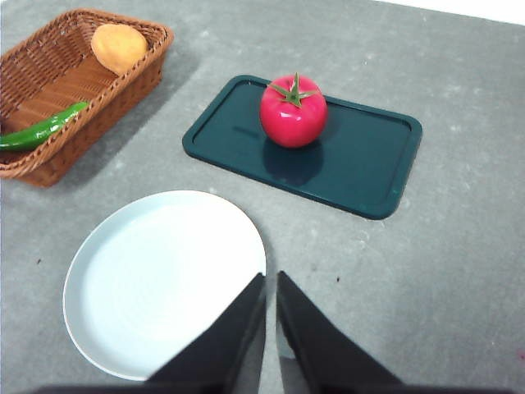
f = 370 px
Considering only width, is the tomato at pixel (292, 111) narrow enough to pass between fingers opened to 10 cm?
yes
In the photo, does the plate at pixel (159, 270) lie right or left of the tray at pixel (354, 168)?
left
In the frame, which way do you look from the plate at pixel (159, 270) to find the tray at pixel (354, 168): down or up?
up
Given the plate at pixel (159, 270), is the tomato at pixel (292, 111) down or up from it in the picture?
up
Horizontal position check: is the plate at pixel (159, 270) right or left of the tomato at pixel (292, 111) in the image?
left
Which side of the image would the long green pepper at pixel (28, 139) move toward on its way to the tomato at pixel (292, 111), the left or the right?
right
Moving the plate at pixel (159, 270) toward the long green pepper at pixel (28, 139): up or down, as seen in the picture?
up
